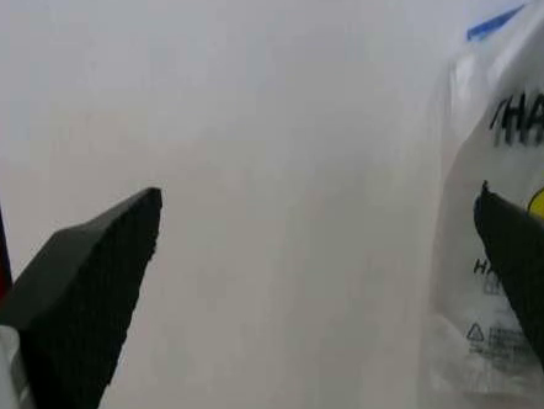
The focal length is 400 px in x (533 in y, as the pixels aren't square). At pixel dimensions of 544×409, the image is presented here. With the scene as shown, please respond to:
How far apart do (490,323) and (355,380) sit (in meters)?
0.188

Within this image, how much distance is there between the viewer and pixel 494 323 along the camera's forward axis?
1.517 feet

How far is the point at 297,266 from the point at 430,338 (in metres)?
0.181

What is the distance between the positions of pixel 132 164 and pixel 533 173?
490mm

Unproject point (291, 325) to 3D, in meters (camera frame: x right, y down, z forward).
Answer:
(0.027, 0.127, 0.557)

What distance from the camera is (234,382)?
59.2 centimetres

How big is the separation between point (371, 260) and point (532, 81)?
0.775 ft

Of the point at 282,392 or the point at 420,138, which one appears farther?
the point at 282,392

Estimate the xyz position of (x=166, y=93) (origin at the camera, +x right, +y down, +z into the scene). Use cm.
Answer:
(-13.4, -10.7, 51.3)

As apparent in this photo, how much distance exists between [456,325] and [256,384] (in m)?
0.283

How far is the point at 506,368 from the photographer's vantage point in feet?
1.515

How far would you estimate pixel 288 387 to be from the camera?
579 mm

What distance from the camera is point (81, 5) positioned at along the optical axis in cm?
50.5

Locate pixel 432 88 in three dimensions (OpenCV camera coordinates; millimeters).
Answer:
(188, -102, 460)

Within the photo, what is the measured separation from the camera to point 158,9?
491 millimetres

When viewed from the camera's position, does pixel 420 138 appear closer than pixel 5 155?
Yes

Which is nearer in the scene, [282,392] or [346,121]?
[346,121]

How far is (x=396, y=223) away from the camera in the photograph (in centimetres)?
50.2

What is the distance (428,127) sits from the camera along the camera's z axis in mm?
471

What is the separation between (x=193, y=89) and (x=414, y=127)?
274 millimetres

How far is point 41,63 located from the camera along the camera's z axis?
0.531m
